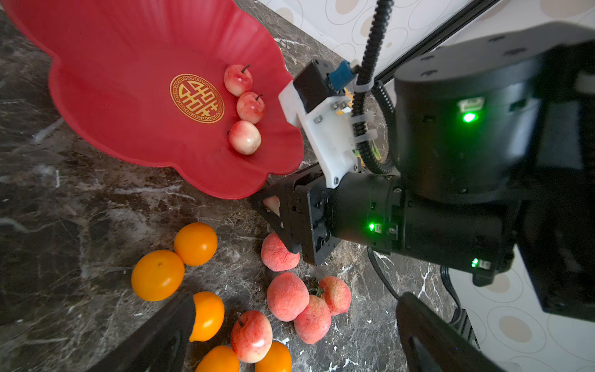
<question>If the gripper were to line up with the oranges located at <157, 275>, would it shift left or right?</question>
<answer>Left.</answer>
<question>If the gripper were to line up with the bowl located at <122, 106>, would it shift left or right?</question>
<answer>Left.</answer>
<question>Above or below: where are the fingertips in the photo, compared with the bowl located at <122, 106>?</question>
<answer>In the photo, the fingertips are below the bowl located at <122, 106>.</answer>
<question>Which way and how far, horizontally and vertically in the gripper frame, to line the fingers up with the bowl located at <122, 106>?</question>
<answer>Move the gripper 146 mm left and 64 mm up.</answer>
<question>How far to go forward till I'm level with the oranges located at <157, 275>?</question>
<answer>About 40 mm, forward only.</answer>
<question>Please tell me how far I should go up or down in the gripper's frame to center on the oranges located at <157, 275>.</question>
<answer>The gripper should go 29 mm down.</answer>
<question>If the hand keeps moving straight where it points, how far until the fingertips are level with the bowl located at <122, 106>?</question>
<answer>125 mm forward.</answer>
